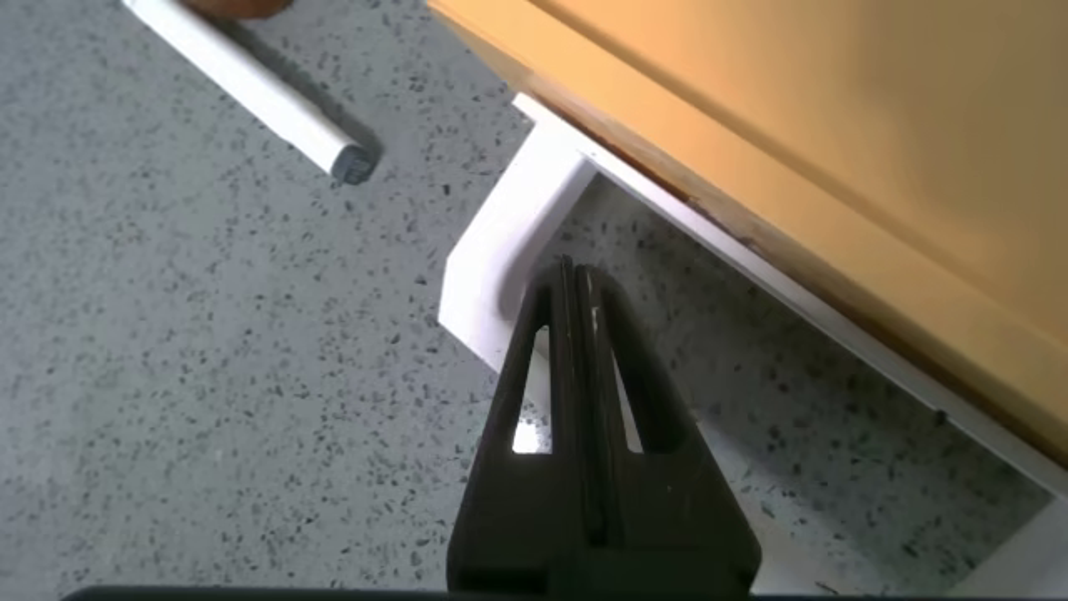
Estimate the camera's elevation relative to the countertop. 16.3 cm.
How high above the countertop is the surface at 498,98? 0.0 cm.
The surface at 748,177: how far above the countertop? 7.9 cm.
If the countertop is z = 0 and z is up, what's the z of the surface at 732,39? 7.4 cm.
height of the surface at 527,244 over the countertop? 4.0 cm.
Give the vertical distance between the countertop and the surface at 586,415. 8.1 cm.
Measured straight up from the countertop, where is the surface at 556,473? 9.2 cm.
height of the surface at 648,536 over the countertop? 9.7 cm.
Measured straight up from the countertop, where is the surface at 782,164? 7.8 cm.
